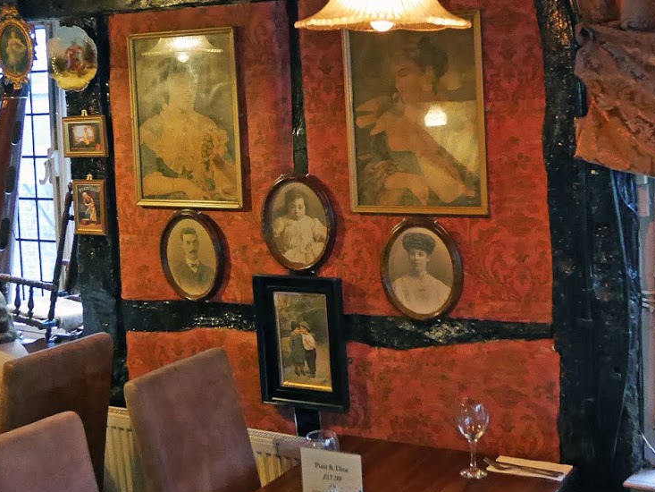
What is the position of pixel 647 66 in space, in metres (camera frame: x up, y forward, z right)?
(0.47, 2.88, 0.83)

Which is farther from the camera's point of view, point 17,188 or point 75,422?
point 17,188

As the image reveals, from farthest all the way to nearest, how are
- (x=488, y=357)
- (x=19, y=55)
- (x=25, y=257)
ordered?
1. (x=25, y=257)
2. (x=19, y=55)
3. (x=488, y=357)

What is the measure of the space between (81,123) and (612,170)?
2.01 m

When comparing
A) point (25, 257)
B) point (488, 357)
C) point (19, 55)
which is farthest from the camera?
point (25, 257)

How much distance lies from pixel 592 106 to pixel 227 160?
1.30 metres

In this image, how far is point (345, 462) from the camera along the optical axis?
8.77 feet

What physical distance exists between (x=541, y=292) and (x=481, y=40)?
0.76 meters

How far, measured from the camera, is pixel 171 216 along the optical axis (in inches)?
155

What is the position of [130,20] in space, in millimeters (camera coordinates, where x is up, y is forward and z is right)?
(813, 3922, -713)

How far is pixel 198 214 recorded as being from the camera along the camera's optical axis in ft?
12.6

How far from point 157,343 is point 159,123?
2.67 feet

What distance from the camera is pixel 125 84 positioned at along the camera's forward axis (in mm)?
3957

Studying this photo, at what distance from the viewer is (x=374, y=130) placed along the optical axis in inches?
135

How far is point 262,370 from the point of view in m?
3.75

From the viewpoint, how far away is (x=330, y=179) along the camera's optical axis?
11.7ft

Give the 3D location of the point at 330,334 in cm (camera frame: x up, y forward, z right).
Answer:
(-29, 361, 1)

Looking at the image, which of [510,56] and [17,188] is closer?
[510,56]

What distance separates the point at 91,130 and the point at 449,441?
1.76 metres

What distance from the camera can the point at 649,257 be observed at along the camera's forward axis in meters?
3.18

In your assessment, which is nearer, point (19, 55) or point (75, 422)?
point (75, 422)

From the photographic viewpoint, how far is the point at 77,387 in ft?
11.9

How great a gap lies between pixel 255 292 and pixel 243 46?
0.83 m
